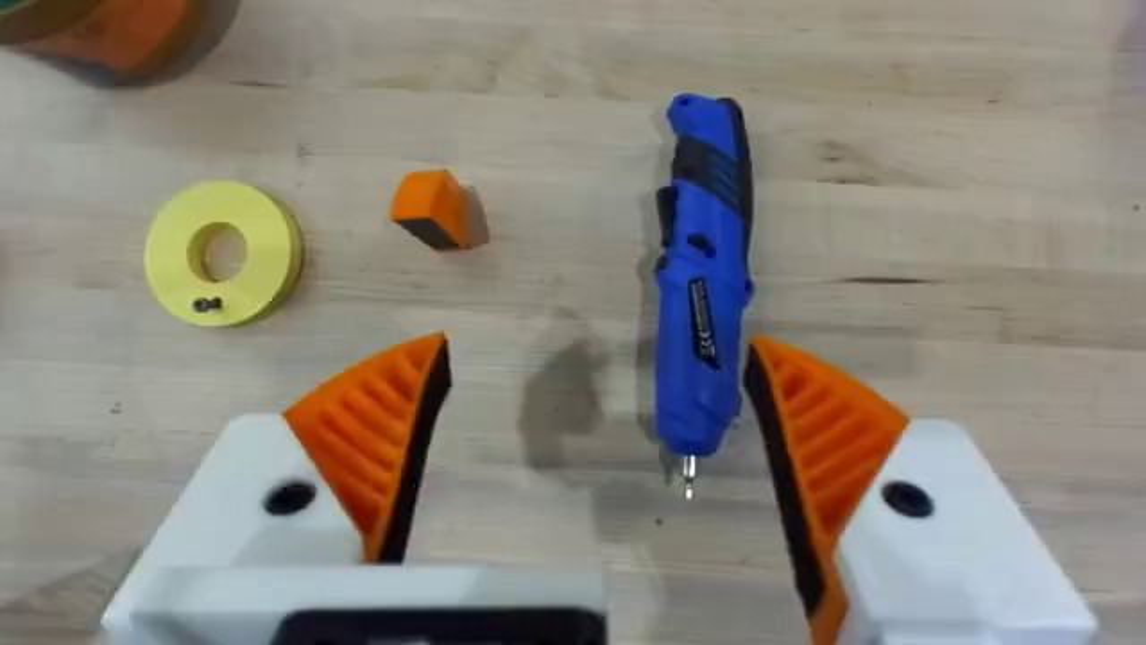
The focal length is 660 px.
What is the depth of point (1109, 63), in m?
0.399
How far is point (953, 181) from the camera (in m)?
0.396
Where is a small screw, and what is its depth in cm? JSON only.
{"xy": [205, 303], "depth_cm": 37.7}
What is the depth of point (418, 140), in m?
0.408
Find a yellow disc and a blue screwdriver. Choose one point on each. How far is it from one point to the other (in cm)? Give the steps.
Yellow disc: at (217, 205), depth ~ 39.2 cm
Blue screwdriver: at (706, 197), depth ~ 36.1 cm
Offset across the image ~ 28.6 cm
Depth offset = 39.2 - 36.1 = 3.1 cm
Distance = sqrt(offset across the image**2 + depth offset**2) = sqrt(28.6**2 + 3.1**2) = 28.8 cm
